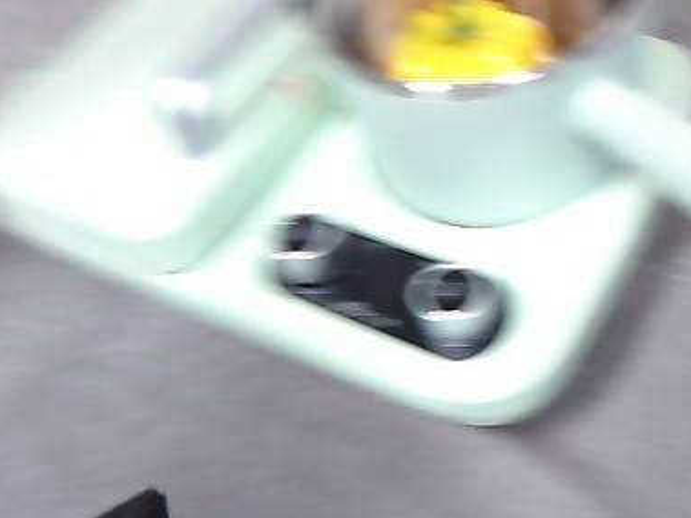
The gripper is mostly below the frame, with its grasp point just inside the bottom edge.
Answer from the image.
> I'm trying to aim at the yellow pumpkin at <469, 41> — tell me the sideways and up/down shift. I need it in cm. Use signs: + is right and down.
(+1.0, -5.2)
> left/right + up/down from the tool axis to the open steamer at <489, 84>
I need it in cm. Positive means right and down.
(+1.6, -3.9)
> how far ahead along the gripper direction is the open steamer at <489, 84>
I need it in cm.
24.3
